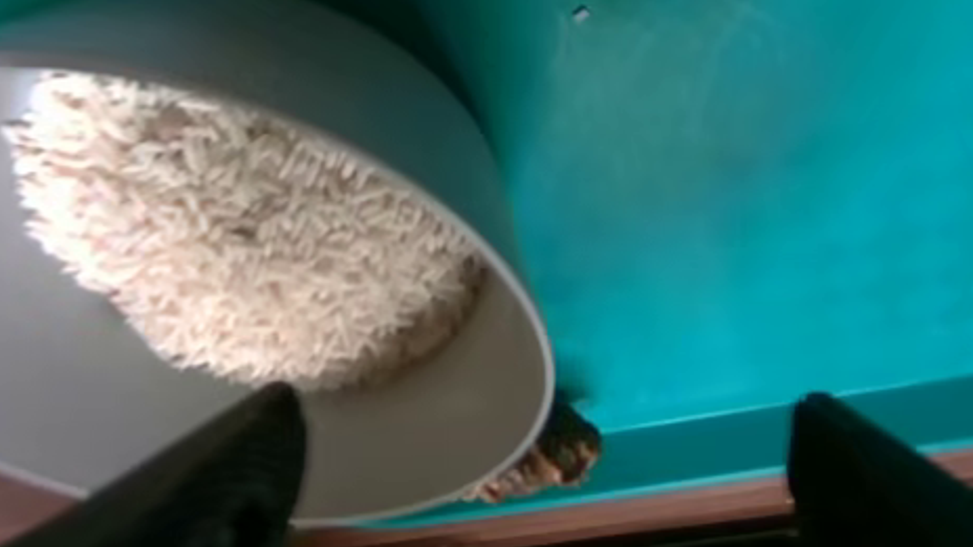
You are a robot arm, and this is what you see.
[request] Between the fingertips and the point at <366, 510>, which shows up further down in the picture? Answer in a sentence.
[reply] In the picture, the point at <366, 510> appears further down.
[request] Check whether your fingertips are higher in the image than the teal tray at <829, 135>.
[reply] No.
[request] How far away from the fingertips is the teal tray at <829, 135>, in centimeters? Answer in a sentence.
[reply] The separation between the fingertips and the teal tray at <829, 135> measures 8.5 centimeters.
